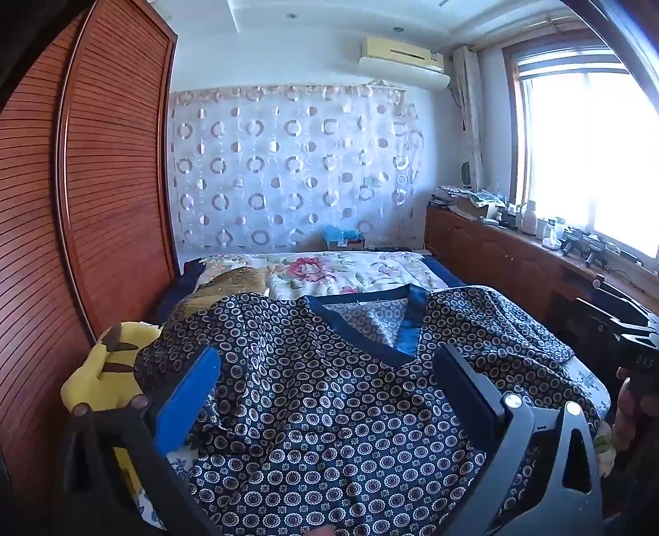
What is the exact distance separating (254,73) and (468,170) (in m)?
2.139

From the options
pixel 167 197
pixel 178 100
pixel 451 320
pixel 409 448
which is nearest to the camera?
pixel 409 448

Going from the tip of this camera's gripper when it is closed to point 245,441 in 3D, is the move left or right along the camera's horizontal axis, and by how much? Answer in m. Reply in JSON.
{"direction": "left", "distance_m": 0.087}

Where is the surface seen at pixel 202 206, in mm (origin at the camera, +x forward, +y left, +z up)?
(1963, 1086, 581)

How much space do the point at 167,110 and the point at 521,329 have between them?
1655 millimetres

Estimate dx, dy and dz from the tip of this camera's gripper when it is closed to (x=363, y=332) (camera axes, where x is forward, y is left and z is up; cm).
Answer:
(28.9, -6.1, -6.5)

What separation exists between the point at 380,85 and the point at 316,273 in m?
1.810

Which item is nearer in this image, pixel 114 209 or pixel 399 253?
pixel 114 209

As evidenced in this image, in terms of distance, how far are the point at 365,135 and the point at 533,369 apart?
214.3cm

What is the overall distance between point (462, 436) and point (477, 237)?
1.774 metres

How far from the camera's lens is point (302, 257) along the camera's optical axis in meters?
1.507

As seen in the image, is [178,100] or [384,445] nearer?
[384,445]

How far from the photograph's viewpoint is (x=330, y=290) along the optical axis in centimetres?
112.6

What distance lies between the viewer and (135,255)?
82.7 centimetres

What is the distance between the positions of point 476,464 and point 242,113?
2.333m

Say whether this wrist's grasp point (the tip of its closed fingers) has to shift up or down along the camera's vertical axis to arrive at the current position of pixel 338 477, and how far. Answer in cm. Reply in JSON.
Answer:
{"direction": "down", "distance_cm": 16.4}

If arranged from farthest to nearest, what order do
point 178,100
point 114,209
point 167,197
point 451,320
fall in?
1. point 178,100
2. point 167,197
3. point 114,209
4. point 451,320

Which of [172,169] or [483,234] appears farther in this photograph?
[172,169]

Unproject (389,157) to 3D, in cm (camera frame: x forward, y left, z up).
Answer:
(203.6, -54.8, 102.7)

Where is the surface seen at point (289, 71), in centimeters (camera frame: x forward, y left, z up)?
(163.3, 32.5, 171.5)

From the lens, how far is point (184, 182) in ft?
6.056

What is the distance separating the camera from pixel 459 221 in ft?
6.064

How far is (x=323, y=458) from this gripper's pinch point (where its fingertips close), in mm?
171

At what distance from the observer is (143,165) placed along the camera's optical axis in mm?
830

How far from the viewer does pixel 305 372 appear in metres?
0.318

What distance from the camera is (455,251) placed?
6.314ft

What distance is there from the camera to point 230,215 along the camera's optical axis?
80.26 inches
